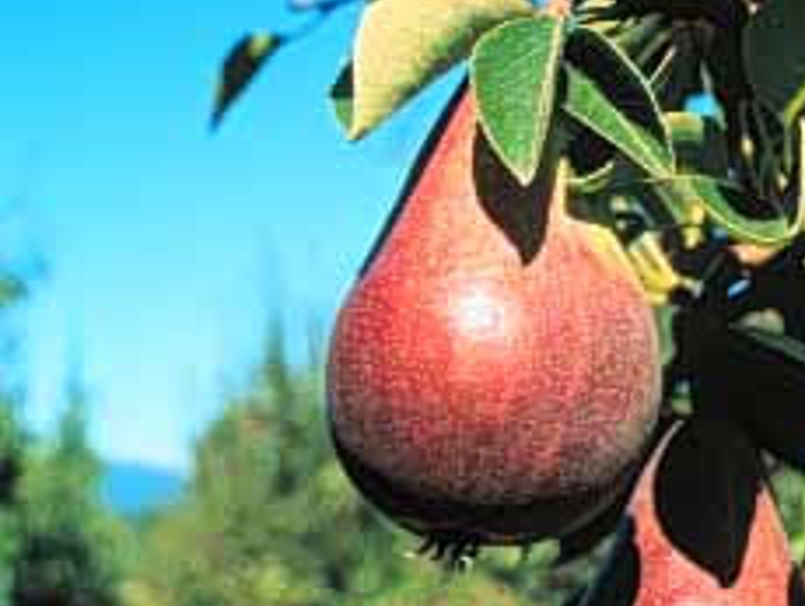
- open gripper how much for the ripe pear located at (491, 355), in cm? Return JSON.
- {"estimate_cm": 7.0}
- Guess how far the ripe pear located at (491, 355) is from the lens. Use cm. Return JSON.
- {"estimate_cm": 52.8}
